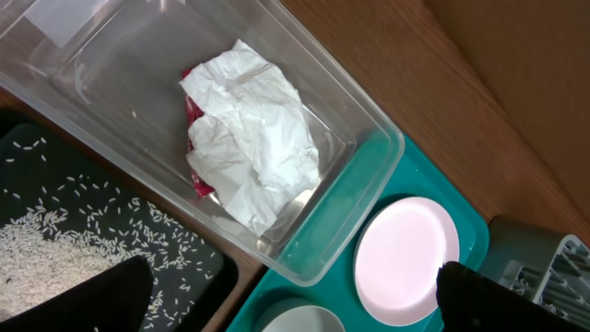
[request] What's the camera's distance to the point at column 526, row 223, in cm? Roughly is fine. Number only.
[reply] 48
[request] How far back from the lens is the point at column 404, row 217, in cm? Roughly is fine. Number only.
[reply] 44
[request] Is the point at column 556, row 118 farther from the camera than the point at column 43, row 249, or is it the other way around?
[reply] point at column 556, row 118
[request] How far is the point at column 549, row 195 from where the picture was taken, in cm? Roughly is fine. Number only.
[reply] 57
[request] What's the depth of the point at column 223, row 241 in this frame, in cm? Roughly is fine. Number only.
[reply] 35
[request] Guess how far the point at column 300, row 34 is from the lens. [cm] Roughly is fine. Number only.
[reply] 27
